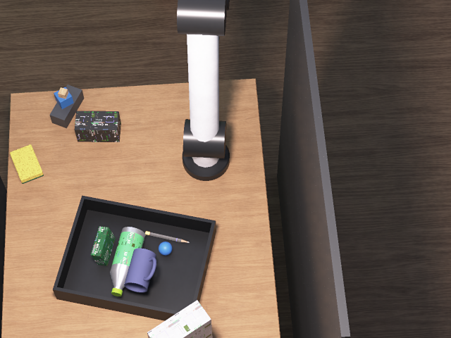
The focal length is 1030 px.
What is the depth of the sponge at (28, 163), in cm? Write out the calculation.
Real span ≈ 6.5 cm
Edge pixels: (16, 168), (36, 160)
Span in pixels = √((36 - 16)² + (168 - 160)²) = 22 px
Distance = focal length × real span / span in pixels = 1030 × 6.5 / 22 = 304.3 cm
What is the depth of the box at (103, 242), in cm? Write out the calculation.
Real span ≈ 10.7 cm
Edge pixels: (98, 263), (108, 227)
Span in pixels = √((108 - 98)² + (263 - 227)²) = 37 px
Distance = focal length × real span / span in pixels = 1030 × 10.7 / 37 = 297.9 cm
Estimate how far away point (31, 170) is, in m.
3.089
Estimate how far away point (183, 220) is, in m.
2.974
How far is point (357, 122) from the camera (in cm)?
400.5
